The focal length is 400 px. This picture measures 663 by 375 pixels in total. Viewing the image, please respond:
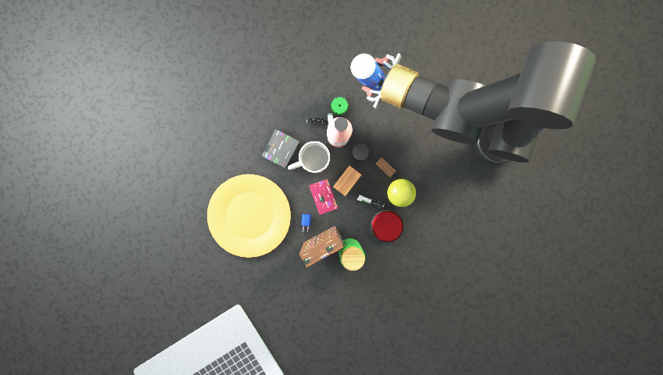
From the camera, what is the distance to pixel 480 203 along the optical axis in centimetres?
110.2

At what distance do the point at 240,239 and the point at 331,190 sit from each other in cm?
28.3

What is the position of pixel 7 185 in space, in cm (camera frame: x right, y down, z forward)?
(-88.6, -0.5, 108.9)

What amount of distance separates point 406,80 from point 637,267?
34.35 inches

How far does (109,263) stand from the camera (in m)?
1.09

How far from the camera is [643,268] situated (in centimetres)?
110.9

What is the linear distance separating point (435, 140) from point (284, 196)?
44.1 cm

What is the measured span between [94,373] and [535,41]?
4.990 ft

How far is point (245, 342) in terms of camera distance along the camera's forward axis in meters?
1.09

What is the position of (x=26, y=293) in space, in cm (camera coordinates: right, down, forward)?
(-83.8, 29.1, 109.4)

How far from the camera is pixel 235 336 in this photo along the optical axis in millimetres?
1089

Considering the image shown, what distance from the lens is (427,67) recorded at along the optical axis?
1096 mm

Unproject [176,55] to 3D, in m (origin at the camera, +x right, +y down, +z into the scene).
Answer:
(-0.424, -0.360, 1.089)

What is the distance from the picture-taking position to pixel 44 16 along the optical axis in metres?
1.08

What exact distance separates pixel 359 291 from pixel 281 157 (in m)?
0.43

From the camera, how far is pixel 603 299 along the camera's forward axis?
3.640ft

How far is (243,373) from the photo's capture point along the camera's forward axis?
1090 millimetres

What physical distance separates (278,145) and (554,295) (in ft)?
2.85
